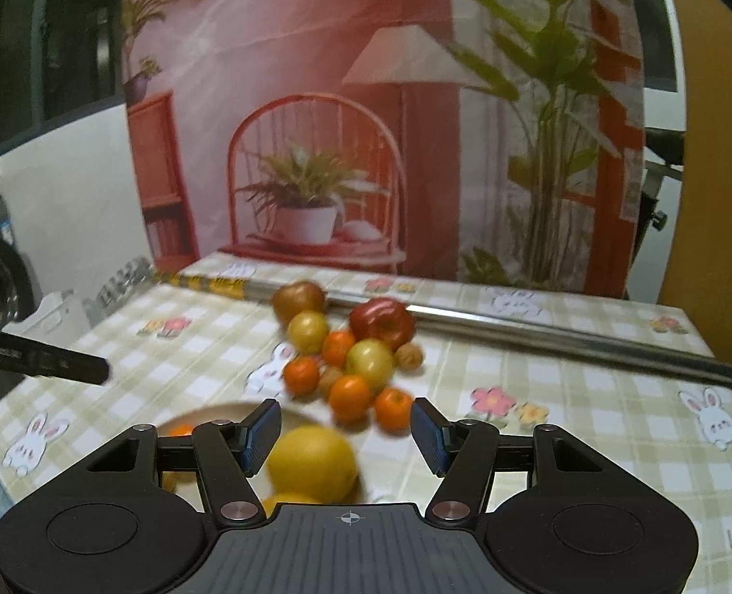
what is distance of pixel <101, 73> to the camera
152.3 cm from the camera.
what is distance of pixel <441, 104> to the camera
62.9 cm from the camera.
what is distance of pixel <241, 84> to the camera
68.8 cm from the camera.
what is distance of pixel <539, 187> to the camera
64.7 cm from the camera.
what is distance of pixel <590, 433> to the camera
26.7 cm from the camera.
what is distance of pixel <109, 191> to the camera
112.2 cm from the camera.
